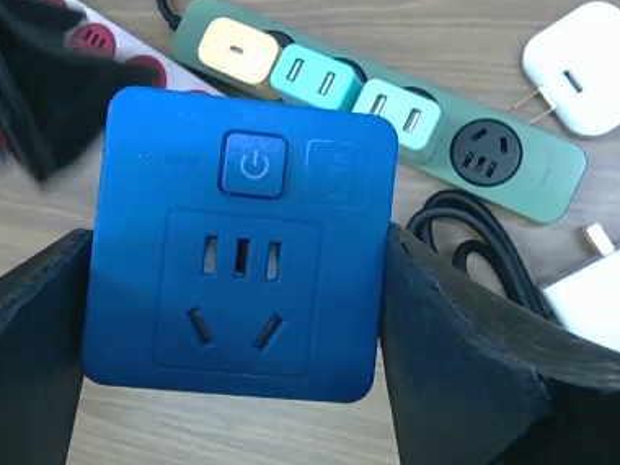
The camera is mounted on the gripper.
how wide the blue square plug adapter at pixel <240, 232> is (inches)?

2.2 in

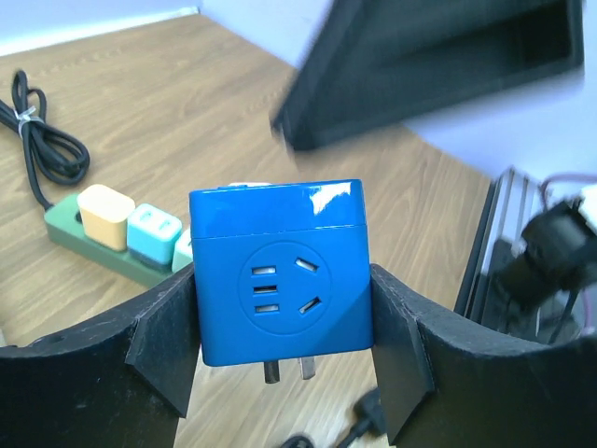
how wide the blue cube socket at pixel <281, 251> is (inches)?

2.2 in

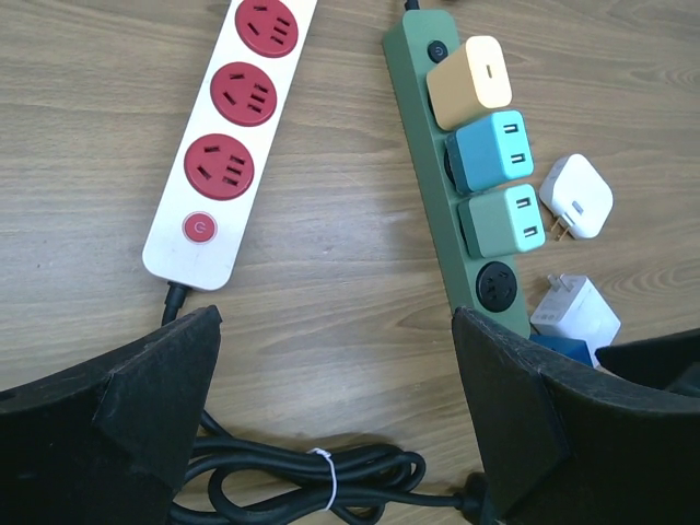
how wide the plug at pixel <489, 153> is (inches)?

1.9 in

